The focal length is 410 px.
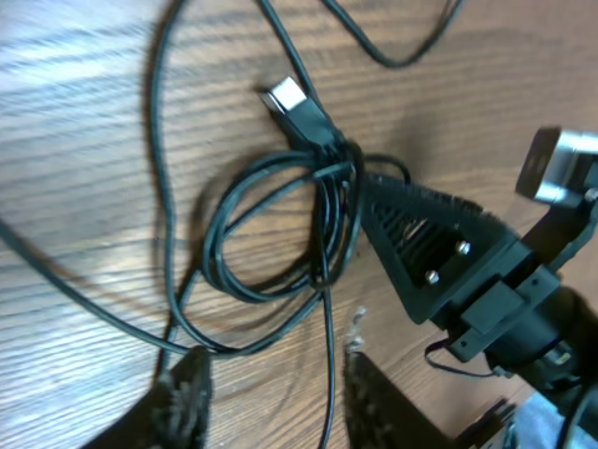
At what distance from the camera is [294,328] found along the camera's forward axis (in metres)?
0.280

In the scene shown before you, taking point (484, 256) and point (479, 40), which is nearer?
point (484, 256)

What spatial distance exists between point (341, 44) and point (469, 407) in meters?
0.499

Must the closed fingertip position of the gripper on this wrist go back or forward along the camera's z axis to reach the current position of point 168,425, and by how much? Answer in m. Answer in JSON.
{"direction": "back", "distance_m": 0.033}

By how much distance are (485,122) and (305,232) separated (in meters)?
0.207

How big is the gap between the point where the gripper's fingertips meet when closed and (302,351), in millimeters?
205

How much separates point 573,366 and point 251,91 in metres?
0.224

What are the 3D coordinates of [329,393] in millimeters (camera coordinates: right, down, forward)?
(24, 134, 323)

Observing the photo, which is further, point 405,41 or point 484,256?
point 405,41

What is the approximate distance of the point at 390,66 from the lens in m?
0.262

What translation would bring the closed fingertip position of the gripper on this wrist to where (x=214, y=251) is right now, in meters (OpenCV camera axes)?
(-0.039, -0.020, 0.116)

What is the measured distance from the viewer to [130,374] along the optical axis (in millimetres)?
209

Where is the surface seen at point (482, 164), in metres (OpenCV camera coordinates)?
(0.167, -0.055, 0.375)

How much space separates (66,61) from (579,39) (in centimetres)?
48.4

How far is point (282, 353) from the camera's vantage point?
0.279 m

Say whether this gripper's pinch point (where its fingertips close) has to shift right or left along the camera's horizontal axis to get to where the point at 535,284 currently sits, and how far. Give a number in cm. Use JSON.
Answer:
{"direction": "right", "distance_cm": 11.9}

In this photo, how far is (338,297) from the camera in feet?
0.985

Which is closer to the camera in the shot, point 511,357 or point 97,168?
point 97,168

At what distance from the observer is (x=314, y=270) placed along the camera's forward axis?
26.3cm

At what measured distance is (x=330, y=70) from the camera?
23.5 cm

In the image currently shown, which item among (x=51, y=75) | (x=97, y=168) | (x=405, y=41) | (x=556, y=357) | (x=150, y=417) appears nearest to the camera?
(x=150, y=417)

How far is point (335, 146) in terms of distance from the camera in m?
0.235

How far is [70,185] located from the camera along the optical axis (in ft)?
0.544

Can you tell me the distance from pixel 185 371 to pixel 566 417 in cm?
23.5

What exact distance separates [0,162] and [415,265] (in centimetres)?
19.5

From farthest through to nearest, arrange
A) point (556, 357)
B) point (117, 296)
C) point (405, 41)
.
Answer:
point (405, 41) > point (556, 357) > point (117, 296)

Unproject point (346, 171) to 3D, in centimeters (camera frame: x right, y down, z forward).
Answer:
(2.8, -3.1, 24.1)
